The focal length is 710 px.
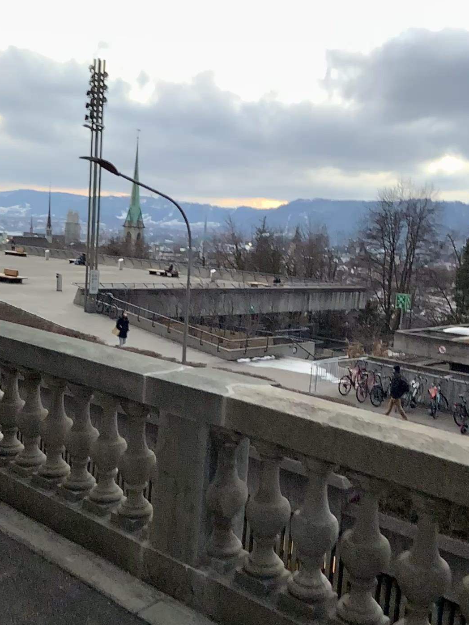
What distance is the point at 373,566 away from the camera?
2.78 meters

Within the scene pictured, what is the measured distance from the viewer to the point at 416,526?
8.72 feet

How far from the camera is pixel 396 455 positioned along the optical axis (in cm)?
262

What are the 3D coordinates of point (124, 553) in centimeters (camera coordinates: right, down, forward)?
(-57, 125, 371)

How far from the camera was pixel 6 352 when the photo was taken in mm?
4495

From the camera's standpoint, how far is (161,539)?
11.5 feet

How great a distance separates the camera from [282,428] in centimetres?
299

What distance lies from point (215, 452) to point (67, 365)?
3.95 ft

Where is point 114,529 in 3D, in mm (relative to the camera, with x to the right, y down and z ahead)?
(-635, 1152, 3780)

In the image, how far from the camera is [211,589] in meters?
3.28

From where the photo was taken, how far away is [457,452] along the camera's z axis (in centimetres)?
254

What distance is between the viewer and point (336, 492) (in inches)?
114

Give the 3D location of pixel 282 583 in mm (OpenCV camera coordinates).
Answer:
(208, 1178, 3078)
